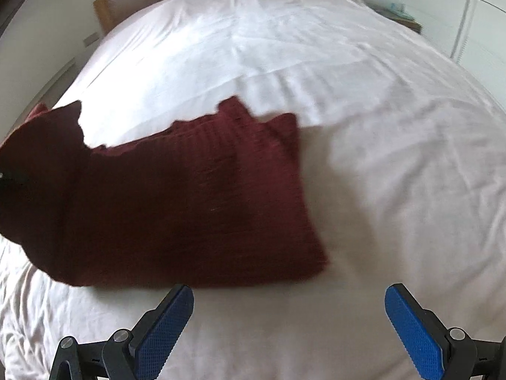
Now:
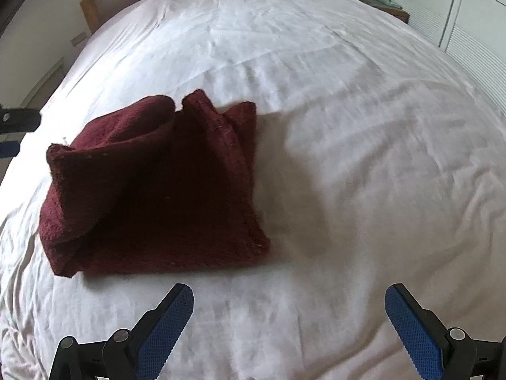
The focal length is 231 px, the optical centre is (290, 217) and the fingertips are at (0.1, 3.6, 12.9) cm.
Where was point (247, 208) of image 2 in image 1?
[306, 224]
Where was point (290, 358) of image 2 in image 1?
[341, 370]
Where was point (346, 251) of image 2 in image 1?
[393, 268]
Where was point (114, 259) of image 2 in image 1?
[147, 272]
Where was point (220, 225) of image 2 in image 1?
[274, 240]
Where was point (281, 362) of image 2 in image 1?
[332, 375]
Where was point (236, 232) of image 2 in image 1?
[295, 248]
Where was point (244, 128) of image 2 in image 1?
[291, 141]
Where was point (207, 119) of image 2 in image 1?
[249, 129]
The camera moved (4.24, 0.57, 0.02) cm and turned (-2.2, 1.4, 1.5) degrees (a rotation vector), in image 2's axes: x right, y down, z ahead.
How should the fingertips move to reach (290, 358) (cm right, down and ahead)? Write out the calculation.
Match in image 1: (341, 370)
Lens distortion: too large to triangulate
Depth: about 16.9 cm
Right of the camera: about 0.0 cm
Down from the camera: about 11.9 cm
From the fingertips = (right, down, depth) - fingertips = (0.0, 11.9, 16.9) - (0.1, 3.6, 12.9) = (-0.1, 8.3, 4.0) cm
Between the fingers? no
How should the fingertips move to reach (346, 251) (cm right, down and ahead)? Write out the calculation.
Match in image 1: (393, 268)
Lens distortion: too large to triangulate
Depth: about 20.4 cm
Right of the camera: about 5.1 cm
Down from the camera: about 3.1 cm
From the fingertips = (right, down, depth) - fingertips = (5.1, 3.1, 20.4) - (0.1, 3.6, 12.9) = (5.0, -0.5, 7.5) cm
Between the fingers? no
